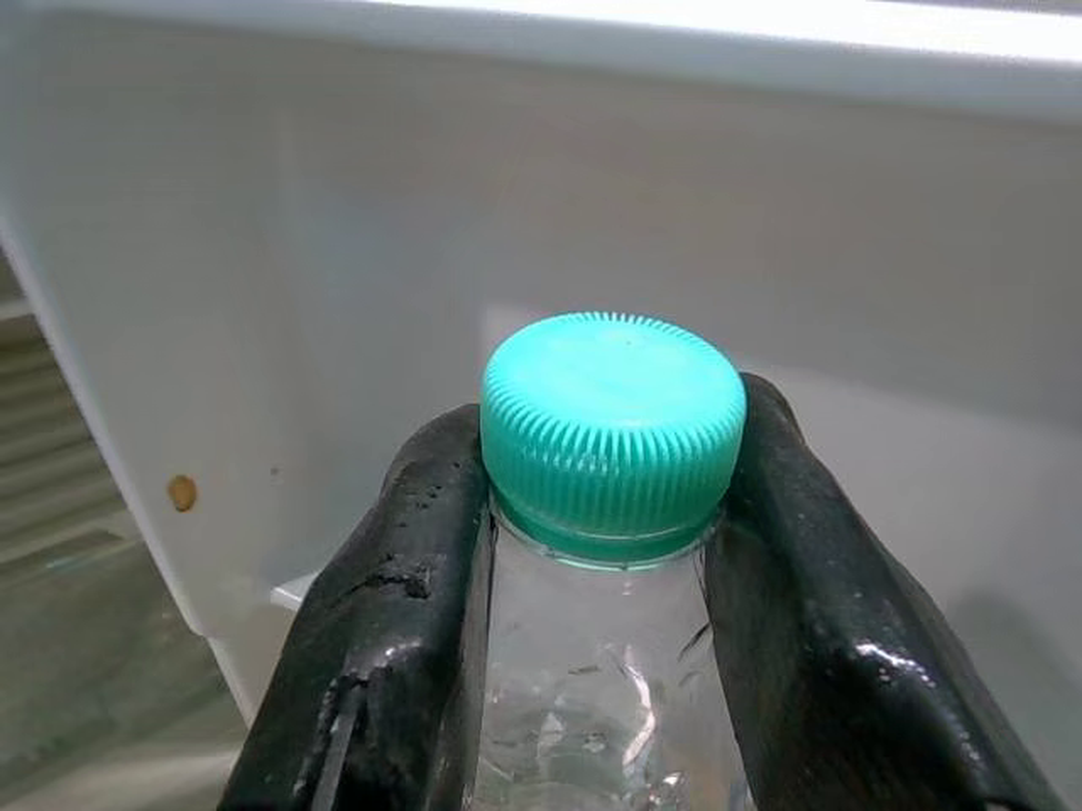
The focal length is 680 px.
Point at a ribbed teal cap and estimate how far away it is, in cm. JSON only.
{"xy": [614, 413], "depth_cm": 6.9}
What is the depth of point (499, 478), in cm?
7.4
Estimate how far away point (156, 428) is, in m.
0.208
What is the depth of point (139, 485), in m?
0.210
